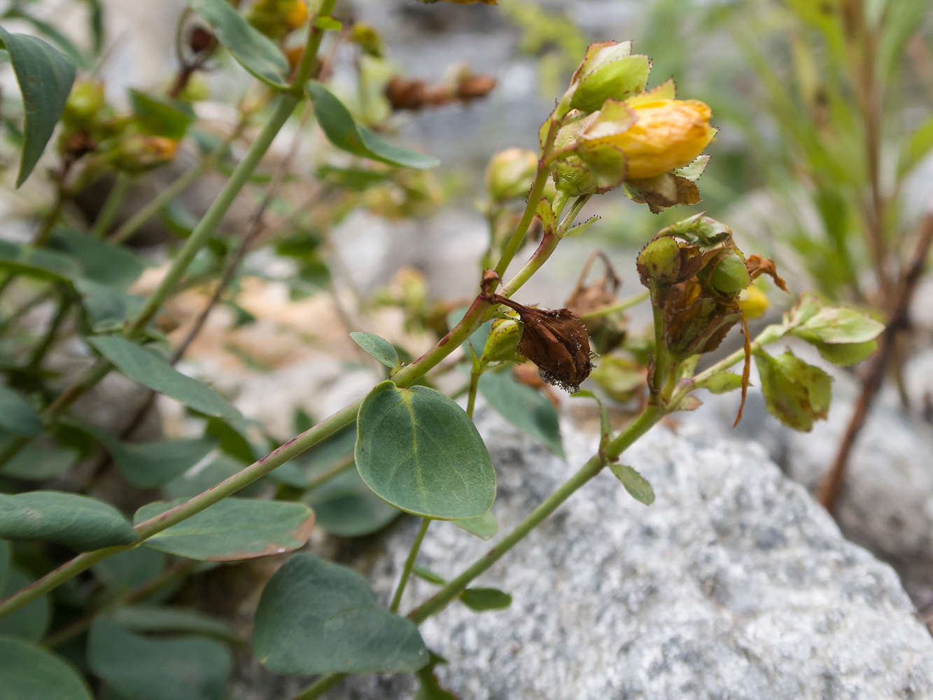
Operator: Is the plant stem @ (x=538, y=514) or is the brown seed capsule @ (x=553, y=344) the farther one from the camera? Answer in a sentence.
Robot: I think the plant stem.
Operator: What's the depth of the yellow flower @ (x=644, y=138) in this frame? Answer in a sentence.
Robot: That's 8.2 cm.
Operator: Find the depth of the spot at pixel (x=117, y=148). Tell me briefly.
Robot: 15.5 cm from the camera.
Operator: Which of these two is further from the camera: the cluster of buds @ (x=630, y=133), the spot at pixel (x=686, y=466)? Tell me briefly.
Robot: The spot at pixel (x=686, y=466).
